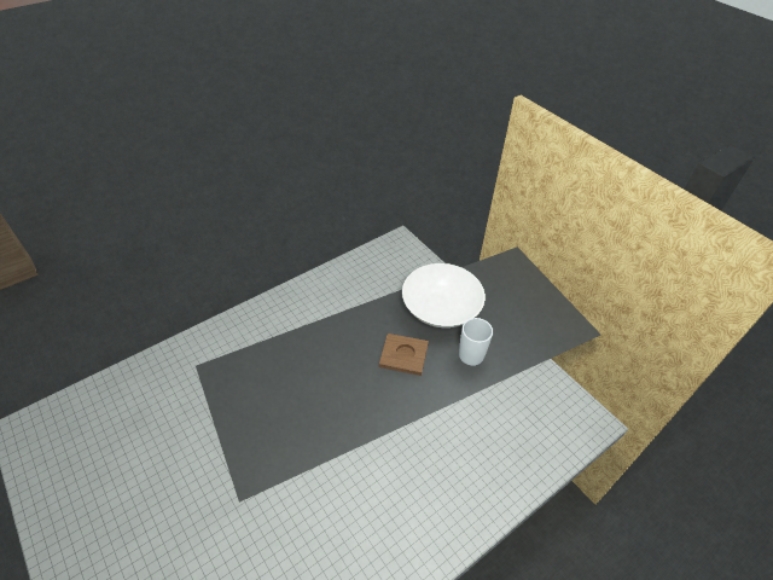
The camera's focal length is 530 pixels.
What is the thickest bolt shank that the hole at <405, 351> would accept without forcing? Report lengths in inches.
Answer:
1.3 inches
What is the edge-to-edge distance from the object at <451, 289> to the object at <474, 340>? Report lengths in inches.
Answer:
0.6 inches
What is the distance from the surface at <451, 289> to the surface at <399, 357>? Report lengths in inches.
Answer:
7.4 inches
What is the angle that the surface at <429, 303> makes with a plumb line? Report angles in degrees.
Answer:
89 deg
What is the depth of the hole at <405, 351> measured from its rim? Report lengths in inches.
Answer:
0.4 inches
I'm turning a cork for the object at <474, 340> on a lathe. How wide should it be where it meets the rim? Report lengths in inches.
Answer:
1.9 inches
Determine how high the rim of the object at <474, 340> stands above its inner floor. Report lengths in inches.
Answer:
2.7 inches
